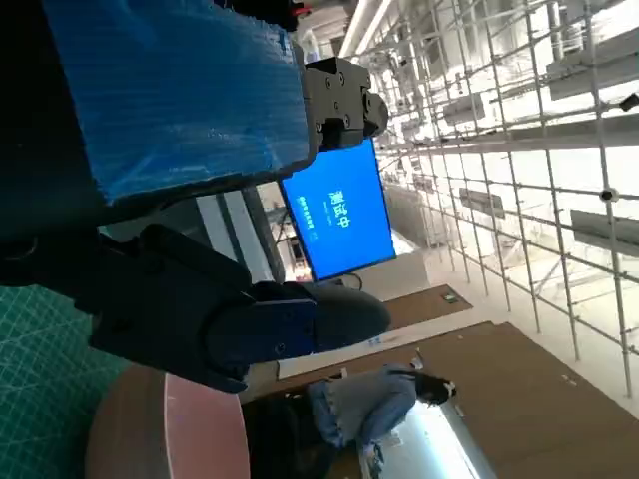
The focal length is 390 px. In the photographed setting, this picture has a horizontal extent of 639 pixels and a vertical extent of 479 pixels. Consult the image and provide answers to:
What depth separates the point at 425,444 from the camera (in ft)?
9.09

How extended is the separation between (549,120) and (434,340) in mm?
2073

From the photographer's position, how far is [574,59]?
101.50 inches

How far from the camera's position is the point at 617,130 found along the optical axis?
2.43m

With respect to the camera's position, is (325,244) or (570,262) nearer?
(325,244)

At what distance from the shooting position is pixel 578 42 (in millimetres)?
2564

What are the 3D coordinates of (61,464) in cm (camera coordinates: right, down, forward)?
(-19.1, 16.5, 28.8)

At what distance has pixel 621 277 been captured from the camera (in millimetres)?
2817

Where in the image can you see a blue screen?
(338, 215)

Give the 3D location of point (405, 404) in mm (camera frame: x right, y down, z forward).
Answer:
(591, 1098, 2630)

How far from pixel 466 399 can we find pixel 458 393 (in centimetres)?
8.2

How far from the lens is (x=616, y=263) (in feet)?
9.25

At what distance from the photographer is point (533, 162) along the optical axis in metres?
3.35

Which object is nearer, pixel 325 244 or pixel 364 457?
pixel 325 244

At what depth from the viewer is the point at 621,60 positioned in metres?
2.27

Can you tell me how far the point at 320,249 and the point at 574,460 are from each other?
6.563 feet

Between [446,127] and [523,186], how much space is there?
4.035 ft
